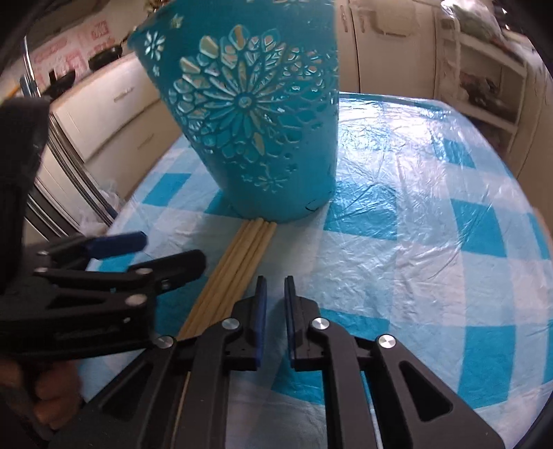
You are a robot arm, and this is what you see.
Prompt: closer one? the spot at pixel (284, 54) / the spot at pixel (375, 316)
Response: The spot at pixel (284, 54)

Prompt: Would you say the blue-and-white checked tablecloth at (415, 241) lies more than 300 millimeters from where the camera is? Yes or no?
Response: No

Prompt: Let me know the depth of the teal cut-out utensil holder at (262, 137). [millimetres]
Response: Around 101 millimeters

